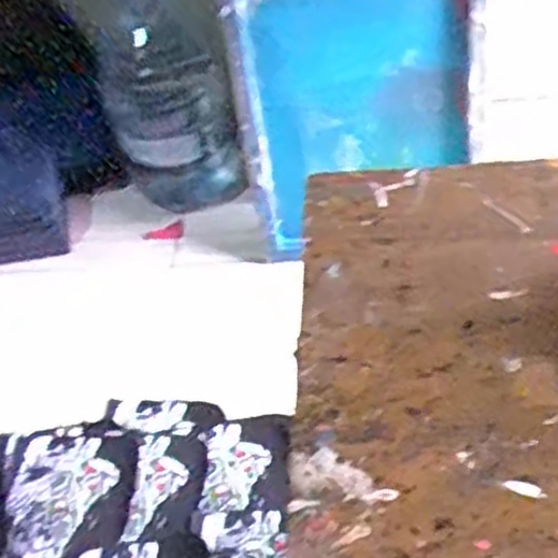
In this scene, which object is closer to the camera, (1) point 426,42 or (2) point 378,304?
(2) point 378,304

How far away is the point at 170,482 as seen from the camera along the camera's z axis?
1.370 m

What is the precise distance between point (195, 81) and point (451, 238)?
1.041 meters

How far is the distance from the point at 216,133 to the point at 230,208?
0.155 metres

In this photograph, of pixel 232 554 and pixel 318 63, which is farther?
pixel 318 63

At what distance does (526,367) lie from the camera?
2.068 feet

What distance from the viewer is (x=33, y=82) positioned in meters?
1.778

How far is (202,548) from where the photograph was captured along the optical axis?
125.0cm

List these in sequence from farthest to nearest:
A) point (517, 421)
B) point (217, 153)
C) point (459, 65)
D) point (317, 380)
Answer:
point (217, 153) → point (459, 65) → point (317, 380) → point (517, 421)

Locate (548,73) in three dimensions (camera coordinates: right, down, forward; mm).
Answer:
(520, -394, 1551)

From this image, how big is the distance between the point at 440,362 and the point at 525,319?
86 mm

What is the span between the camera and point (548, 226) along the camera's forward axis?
0.748 m

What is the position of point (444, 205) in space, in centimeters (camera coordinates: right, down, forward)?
(16.5, -7.3, 79.8)

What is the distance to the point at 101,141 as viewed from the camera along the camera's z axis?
183.9 cm

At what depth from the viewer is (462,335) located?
66.6 centimetres

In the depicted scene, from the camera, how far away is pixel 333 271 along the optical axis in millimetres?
754

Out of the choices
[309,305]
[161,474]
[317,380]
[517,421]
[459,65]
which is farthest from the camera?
[459,65]

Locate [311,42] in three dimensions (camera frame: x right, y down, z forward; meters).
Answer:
(0.062, -0.406, 1.477)

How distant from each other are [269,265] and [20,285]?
0.563 m

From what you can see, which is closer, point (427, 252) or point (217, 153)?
point (427, 252)

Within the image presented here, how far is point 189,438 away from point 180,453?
3.3cm

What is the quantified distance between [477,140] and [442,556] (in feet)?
3.882

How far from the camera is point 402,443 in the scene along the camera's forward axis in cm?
59.8
